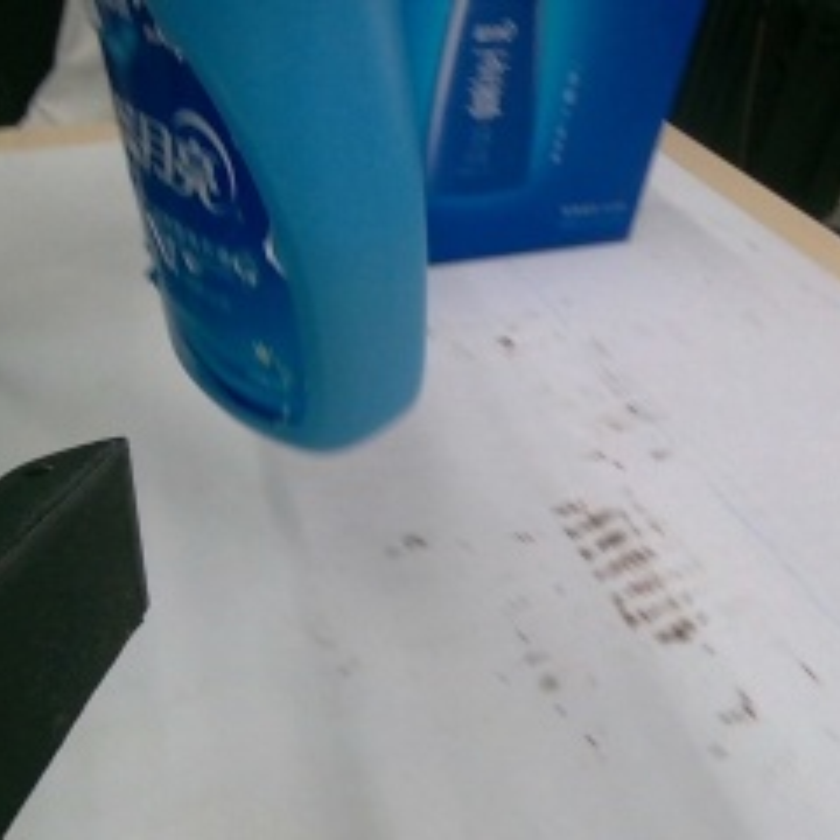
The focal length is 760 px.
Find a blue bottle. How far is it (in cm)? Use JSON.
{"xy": [257, 82], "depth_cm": 12.4}
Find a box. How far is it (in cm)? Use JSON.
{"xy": [547, 75], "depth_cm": 39.9}
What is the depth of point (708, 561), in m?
0.304
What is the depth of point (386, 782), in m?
0.229
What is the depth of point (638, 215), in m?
0.534
